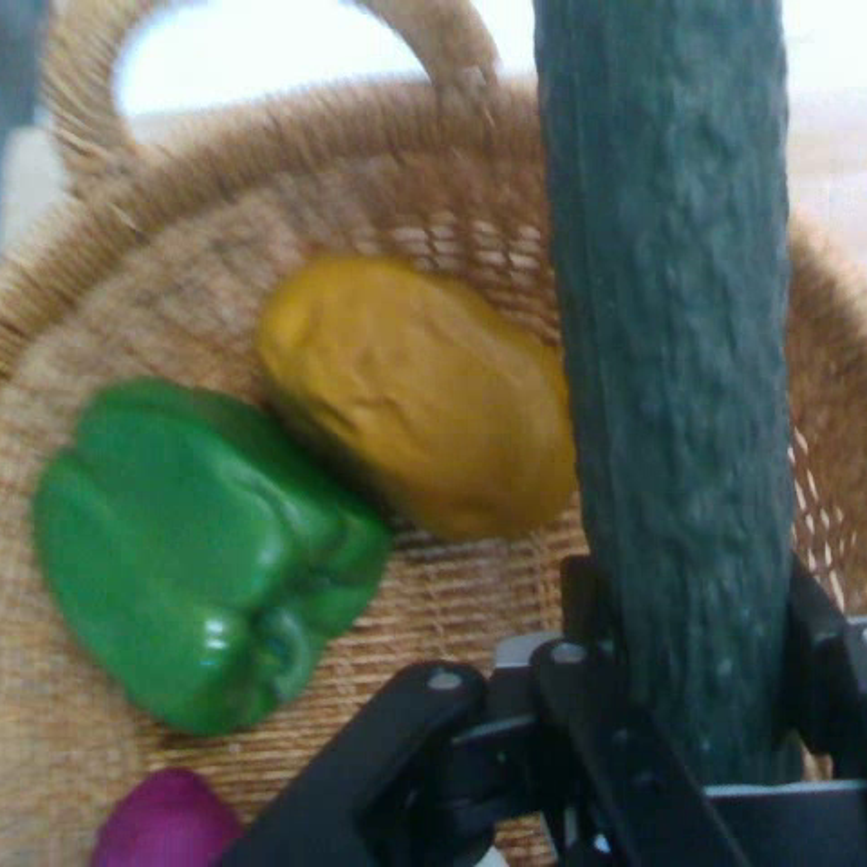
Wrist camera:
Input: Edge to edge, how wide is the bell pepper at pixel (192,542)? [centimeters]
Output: Around 8.1 centimeters across.
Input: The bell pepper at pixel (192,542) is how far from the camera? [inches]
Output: Close to 9.8 inches.
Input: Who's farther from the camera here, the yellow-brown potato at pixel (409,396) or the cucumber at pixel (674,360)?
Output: That's the yellow-brown potato.
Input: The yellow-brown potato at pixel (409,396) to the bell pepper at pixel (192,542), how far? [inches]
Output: roughly 2.3 inches
